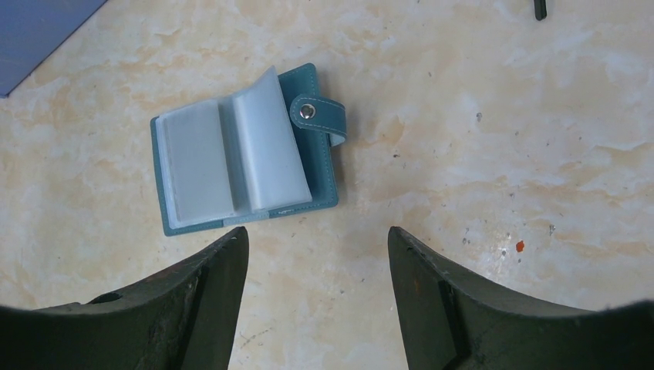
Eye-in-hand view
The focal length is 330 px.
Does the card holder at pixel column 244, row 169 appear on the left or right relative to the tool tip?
left

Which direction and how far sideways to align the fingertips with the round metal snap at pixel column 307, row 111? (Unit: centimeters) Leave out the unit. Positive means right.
-0.8

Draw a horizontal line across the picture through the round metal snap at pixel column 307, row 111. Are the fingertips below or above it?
below

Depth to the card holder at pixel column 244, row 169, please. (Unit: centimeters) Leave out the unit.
25.5

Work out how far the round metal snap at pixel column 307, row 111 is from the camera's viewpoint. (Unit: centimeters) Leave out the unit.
20.9

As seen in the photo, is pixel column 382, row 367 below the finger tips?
yes

